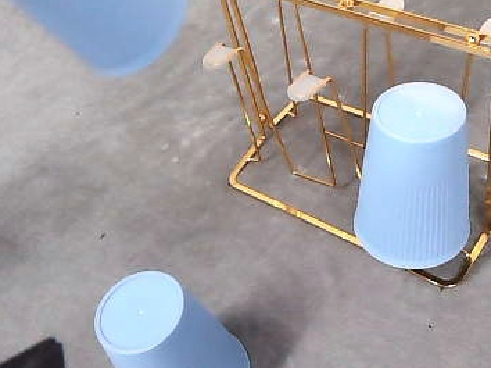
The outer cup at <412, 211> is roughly 0.06 m across.
